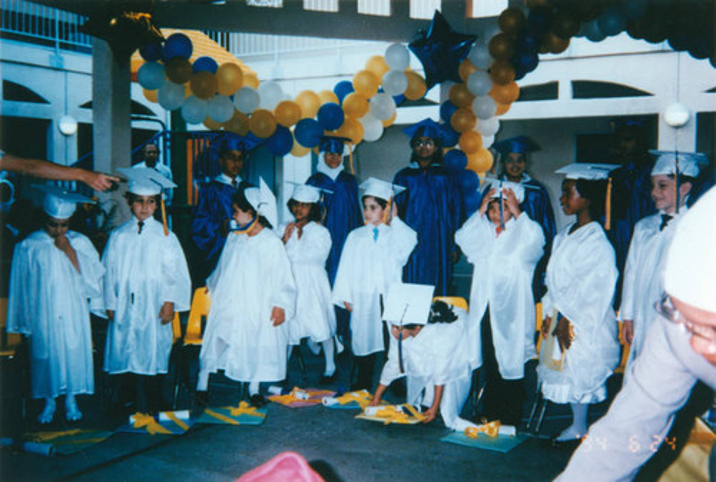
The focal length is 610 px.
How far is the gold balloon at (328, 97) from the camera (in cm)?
686.7
